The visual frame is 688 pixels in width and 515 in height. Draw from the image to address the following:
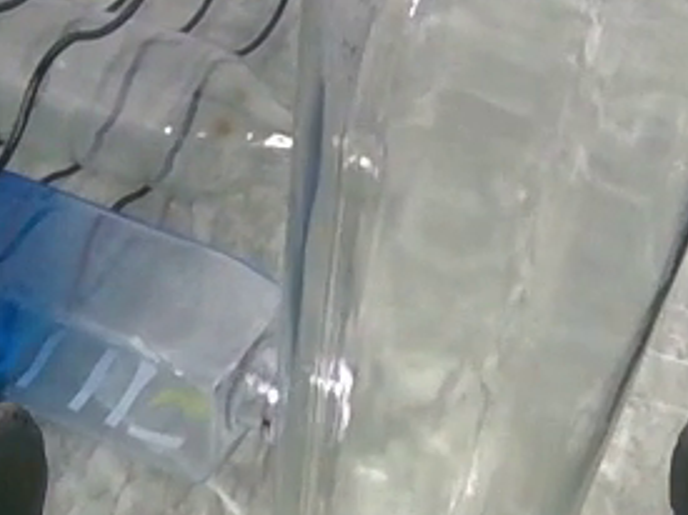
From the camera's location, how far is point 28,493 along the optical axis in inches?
5.70

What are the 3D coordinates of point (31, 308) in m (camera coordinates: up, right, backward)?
(-0.018, -0.105, -0.370)

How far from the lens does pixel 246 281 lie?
14.98 inches

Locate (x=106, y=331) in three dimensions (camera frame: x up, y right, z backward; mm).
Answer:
(-25, -79, -368)

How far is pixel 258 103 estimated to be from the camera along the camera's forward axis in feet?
1.692

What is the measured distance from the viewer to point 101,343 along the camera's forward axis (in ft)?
1.217

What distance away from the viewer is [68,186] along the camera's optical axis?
0.488 meters

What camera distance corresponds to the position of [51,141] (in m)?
0.502

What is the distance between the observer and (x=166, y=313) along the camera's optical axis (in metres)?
0.369

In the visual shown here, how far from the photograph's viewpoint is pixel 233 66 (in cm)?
53.0

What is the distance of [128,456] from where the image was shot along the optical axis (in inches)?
16.12

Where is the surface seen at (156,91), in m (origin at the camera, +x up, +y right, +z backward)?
(0.078, -0.088, -0.520)
